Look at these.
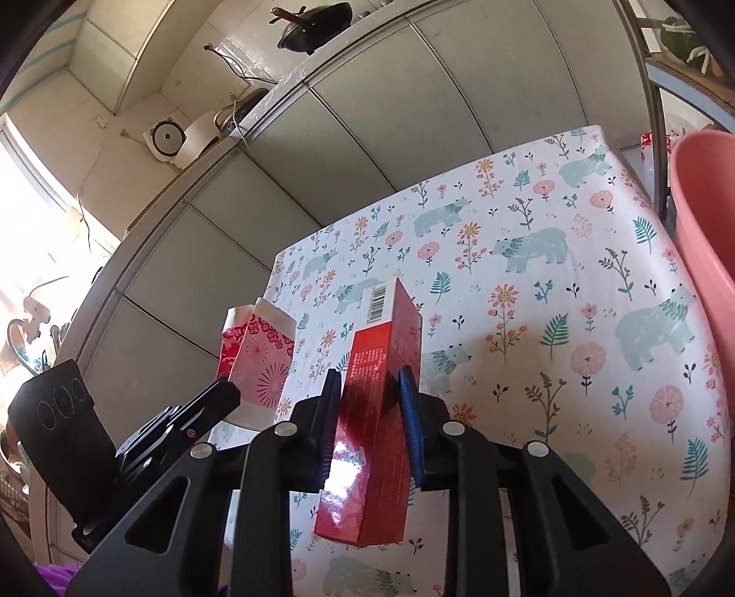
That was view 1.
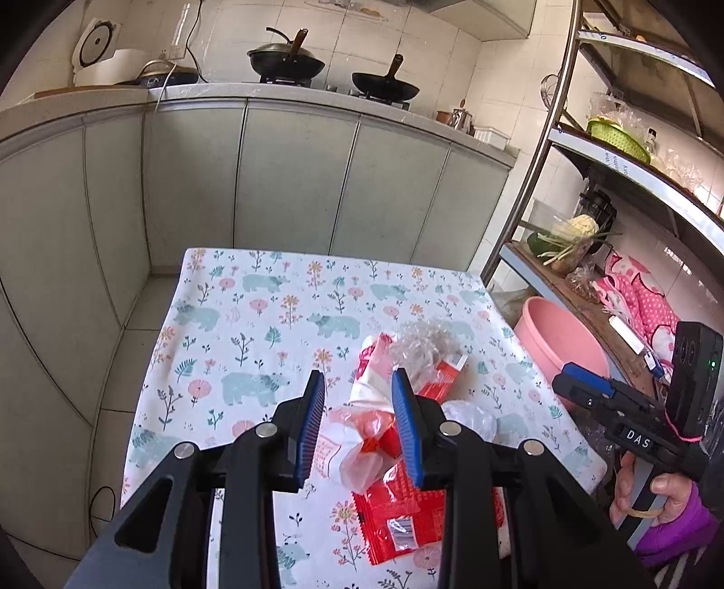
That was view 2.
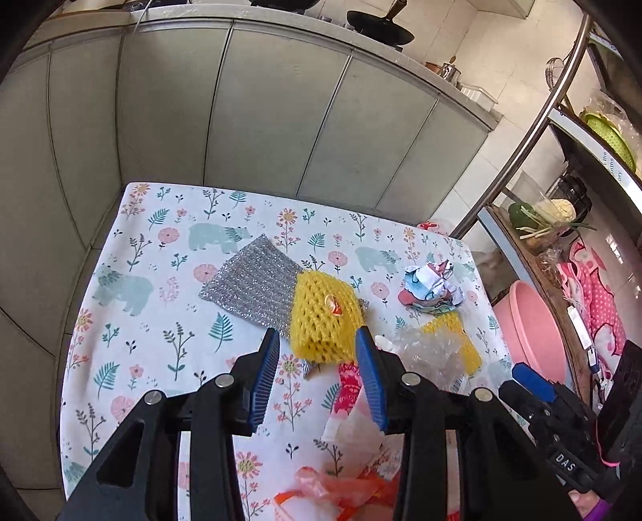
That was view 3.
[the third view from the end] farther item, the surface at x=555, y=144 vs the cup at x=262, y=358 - the surface at x=555, y=144
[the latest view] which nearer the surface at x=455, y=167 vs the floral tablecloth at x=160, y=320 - the floral tablecloth at x=160, y=320
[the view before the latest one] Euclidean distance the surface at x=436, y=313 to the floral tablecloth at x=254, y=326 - 265 millimeters
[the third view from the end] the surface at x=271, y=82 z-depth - 1118 millimeters
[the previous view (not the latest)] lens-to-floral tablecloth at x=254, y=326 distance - 306 millimeters
